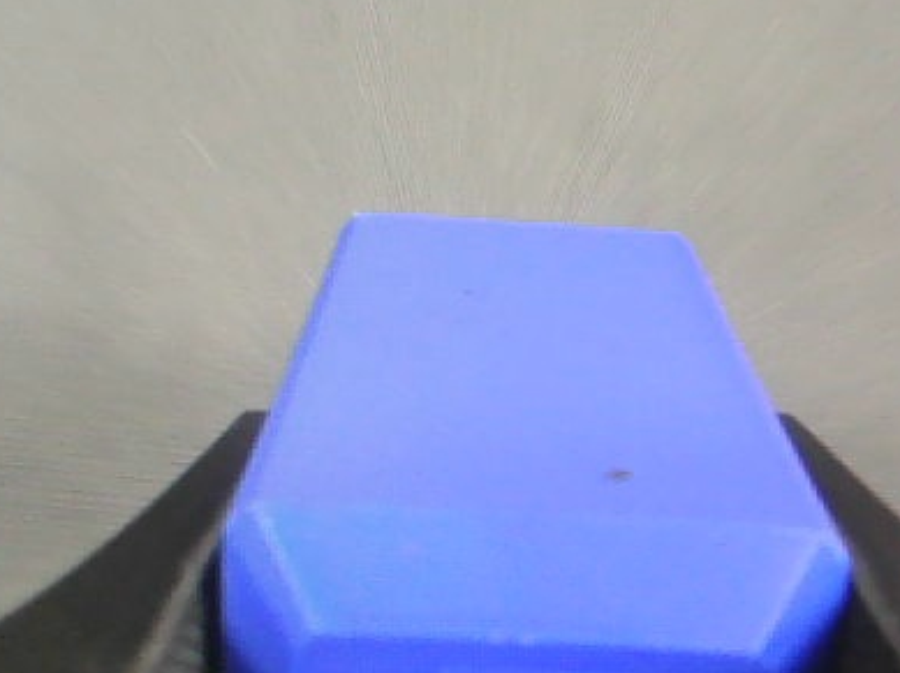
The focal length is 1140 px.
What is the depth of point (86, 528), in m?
0.326
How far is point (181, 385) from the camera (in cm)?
33.1
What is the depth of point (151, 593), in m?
0.082
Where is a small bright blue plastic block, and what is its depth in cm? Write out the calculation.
Location: (535, 560)
Edge pixels: (232, 509), (822, 509)
Span in pixels = 822 − 232 = 590 px
Actual span ≈ 4.5 cm
Depth = focal length × actual span / span in pixels = 1140 × 4.5 / 590 = 8.7 cm
